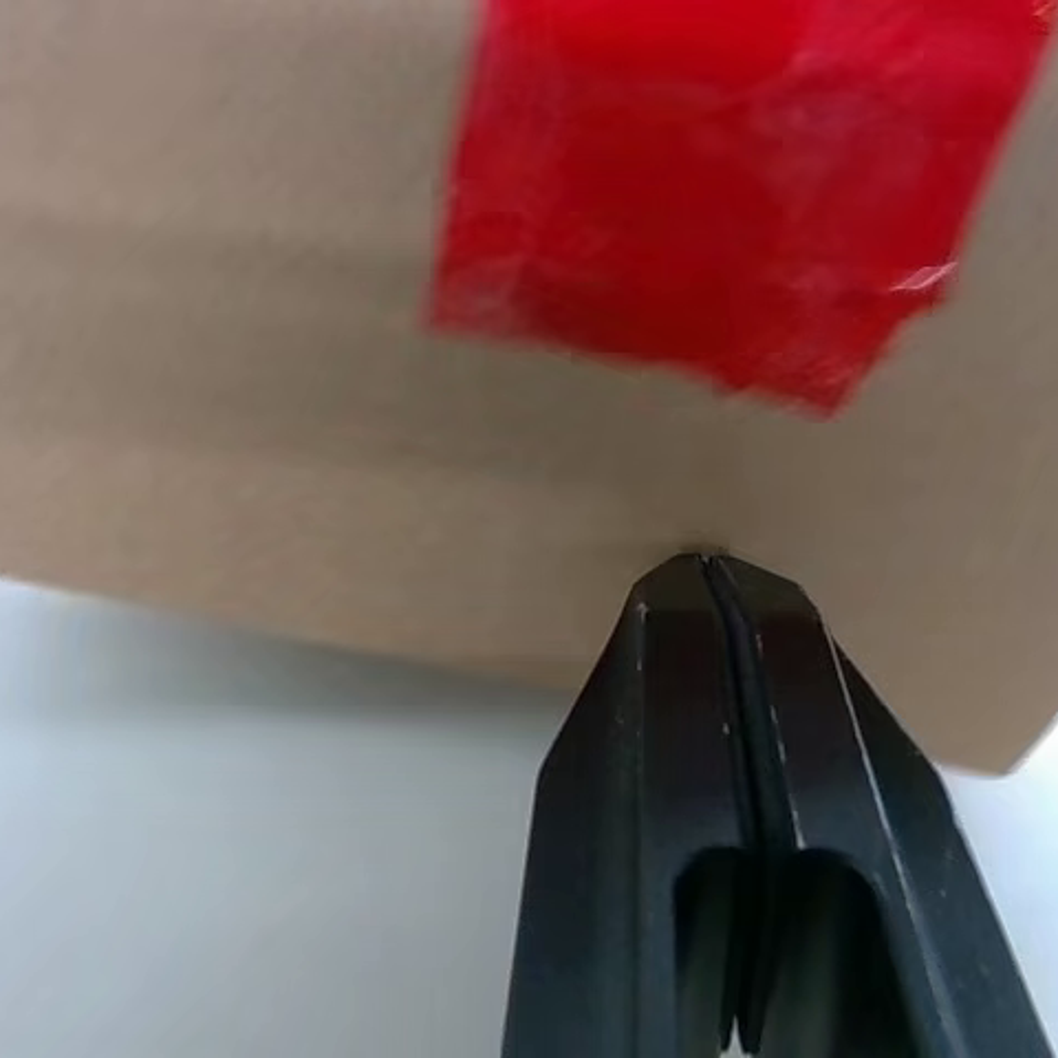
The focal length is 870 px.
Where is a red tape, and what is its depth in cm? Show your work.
Pixel: (721, 188)
Edges: (468, 105), (968, 211)
Size in pixels = √((968 − 468)² + (211 − 105)²) = 511 px
Real size ≈ 4.1 cm
Depth = focal length × real size ÷ size in pixels = 870 × 4.1 ÷ 511 = 7.0 cm
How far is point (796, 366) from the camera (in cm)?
7.7
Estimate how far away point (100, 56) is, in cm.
6.6
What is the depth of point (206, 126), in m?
0.069
